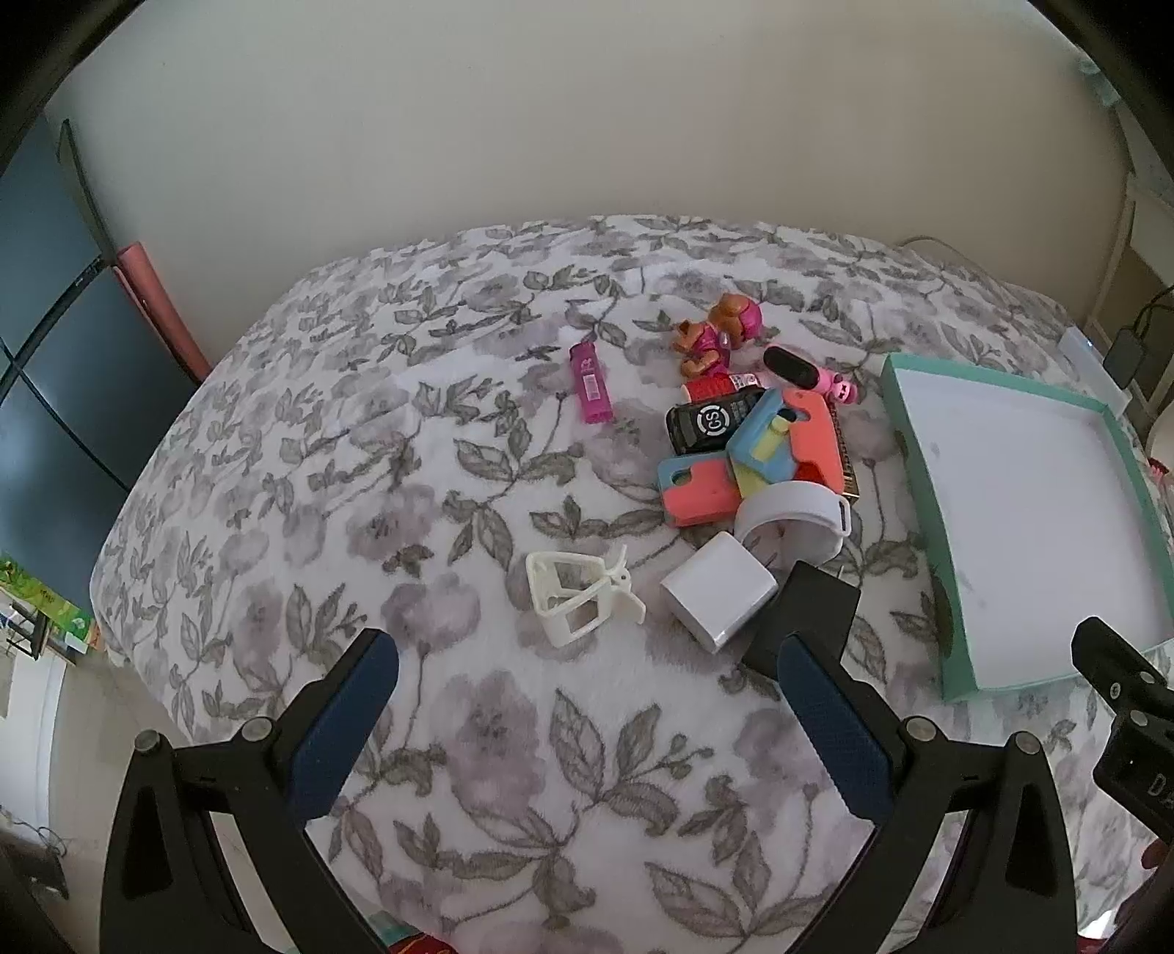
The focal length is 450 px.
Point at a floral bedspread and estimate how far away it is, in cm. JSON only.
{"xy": [376, 455], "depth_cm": 32.3}
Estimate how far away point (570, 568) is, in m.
0.246
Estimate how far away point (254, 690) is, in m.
0.229
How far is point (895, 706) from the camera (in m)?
0.170
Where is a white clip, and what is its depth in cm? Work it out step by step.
Position in the image: (605, 584)
Edge pixels: (533, 603), (630, 575)
Size in pixels = √((630 - 533)² + (603 - 575)²) = 101 px
Real size ≈ 5.4 cm
Depth = focal length · real size / size in pixels = 450 · 5.4 / 101 = 24.1 cm
